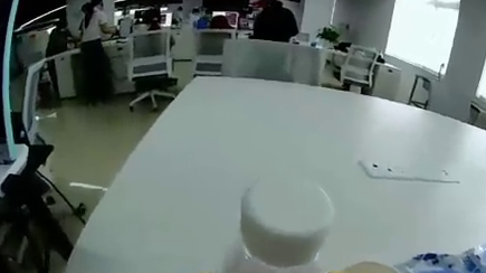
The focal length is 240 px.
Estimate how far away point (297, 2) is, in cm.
482.3
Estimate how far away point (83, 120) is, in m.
2.042
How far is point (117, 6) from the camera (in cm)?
224.4
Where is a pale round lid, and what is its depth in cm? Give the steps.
Location: (287, 210)
Edge pixels: (240, 217), (331, 223)
Apparent size = sqrt((331 - 240)^2 + (223 - 217)^2) = 91 px
Physical size ≈ 2.7 cm
Depth = focal length * physical size / apparent size = 240 * 2.7 / 91 = 7.1 cm
